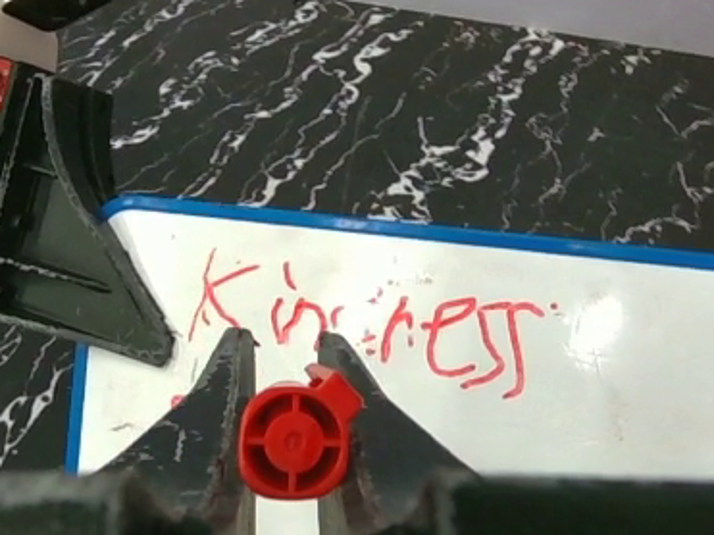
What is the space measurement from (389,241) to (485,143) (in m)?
0.305

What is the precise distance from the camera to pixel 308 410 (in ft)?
0.316

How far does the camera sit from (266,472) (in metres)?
0.091

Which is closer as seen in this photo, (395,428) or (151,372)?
(395,428)

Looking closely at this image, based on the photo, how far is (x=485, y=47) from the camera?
67.4 centimetres

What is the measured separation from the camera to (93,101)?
0.312 metres

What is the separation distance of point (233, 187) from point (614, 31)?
0.351m

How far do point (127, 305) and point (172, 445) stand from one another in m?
0.216

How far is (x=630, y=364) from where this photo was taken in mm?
276

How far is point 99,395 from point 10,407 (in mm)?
188

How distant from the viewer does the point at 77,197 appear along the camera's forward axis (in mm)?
288

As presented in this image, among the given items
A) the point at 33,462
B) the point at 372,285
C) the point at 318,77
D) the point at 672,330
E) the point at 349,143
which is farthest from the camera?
the point at 318,77

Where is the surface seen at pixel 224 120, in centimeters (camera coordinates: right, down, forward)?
(-11.5, -12.7, 64.4)

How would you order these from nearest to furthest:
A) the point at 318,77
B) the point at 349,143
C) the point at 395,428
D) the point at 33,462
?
the point at 395,428 → the point at 33,462 → the point at 349,143 → the point at 318,77

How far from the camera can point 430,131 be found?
0.598 meters

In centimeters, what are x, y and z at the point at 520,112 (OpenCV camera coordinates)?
(12.7, -12.2, 60.0)

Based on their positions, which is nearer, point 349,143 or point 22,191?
point 22,191

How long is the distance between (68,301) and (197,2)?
1.957ft

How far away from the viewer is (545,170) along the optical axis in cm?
55.1

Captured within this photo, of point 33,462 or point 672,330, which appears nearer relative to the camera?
point 672,330

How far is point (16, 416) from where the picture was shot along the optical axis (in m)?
0.449

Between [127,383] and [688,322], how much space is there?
0.214 meters

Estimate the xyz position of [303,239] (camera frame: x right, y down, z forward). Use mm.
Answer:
(-22, -11, 305)
